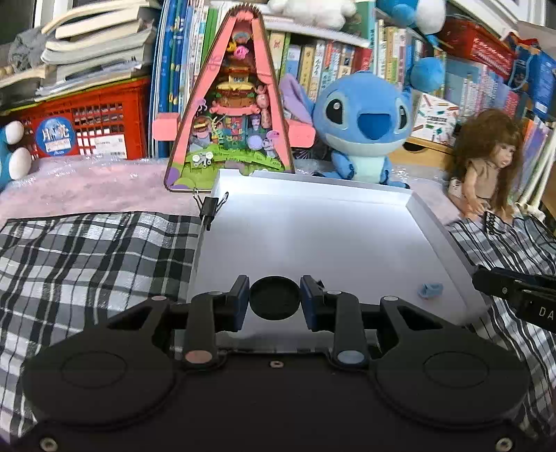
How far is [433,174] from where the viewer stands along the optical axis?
1.585 feet

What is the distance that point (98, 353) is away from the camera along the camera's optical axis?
5.1cm

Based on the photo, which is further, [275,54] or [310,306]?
[275,54]

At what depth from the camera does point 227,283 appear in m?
0.223

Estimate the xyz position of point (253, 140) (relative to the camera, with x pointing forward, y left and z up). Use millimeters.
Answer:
(326, 30, 101)

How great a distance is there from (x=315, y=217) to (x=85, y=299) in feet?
0.893

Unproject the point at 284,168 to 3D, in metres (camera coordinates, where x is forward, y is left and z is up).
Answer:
(0.354, -0.011, 0.070)

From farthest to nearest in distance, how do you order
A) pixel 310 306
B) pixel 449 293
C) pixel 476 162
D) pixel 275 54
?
1. pixel 476 162
2. pixel 275 54
3. pixel 449 293
4. pixel 310 306

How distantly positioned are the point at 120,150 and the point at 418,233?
1.597 ft

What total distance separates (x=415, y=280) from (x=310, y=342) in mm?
160

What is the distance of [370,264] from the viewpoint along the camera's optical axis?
272mm

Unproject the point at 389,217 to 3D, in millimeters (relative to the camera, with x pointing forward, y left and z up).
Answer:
(349, -162, 2)

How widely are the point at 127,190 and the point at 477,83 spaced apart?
72.0 centimetres

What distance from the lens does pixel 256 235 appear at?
11.08 inches

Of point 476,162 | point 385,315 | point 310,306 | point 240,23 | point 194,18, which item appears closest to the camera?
point 385,315

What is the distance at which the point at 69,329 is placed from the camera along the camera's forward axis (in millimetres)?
154

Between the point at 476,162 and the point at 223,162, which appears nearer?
the point at 223,162

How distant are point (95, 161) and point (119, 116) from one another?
0.087 metres

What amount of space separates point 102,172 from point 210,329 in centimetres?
37.9

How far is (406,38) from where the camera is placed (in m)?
0.383

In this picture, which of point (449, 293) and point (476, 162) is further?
point (476, 162)

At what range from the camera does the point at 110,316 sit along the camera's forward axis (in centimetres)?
17.1

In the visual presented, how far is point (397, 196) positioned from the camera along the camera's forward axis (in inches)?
14.59
